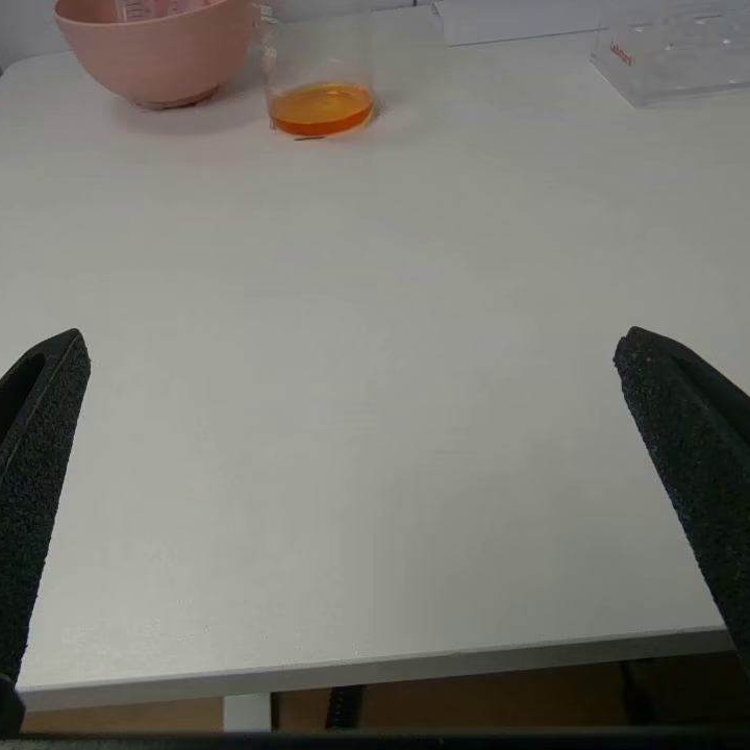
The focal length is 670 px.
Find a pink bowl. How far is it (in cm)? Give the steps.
Location: (159, 60)
Edges: (75, 54), (245, 54)
Span in pixels = 245 - 75 = 170 px
True span ≈ 12.0 cm
Depth = focal length · true span / span in pixels = 670 · 12.0 / 170 = 47.3 cm
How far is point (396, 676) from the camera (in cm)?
21.1
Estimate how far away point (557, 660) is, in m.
0.208
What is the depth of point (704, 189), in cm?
35.8
